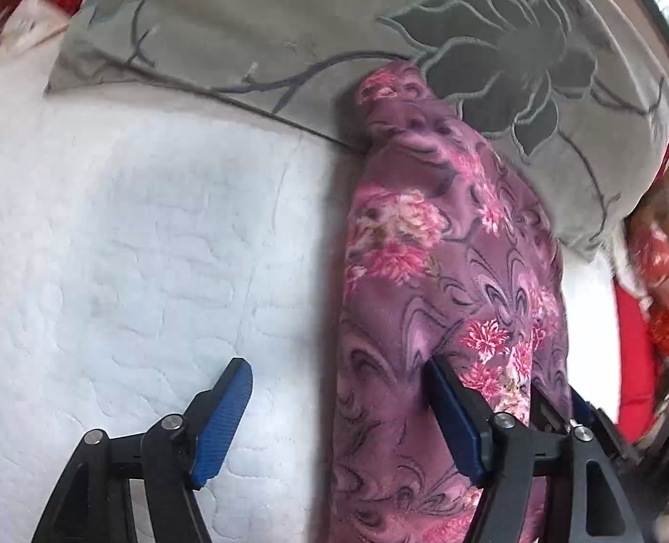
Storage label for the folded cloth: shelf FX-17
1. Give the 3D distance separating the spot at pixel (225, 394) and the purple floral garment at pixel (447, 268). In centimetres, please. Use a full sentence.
distance from the spot at pixel (225, 394) to the purple floral garment at pixel (447, 268) is roughly 10.5 centimetres
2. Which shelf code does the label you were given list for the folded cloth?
FX-17
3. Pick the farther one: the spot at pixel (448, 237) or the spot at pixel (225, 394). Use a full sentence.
For the spot at pixel (448, 237) versus the spot at pixel (225, 394), the deeper object is the spot at pixel (448, 237).
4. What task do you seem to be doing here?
I seem to be handling or folding a piece of cloth on a bed.
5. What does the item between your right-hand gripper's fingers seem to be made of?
It seems to be made of soft, smooth fabric.
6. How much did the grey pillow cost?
I can't tell its price from the photo.
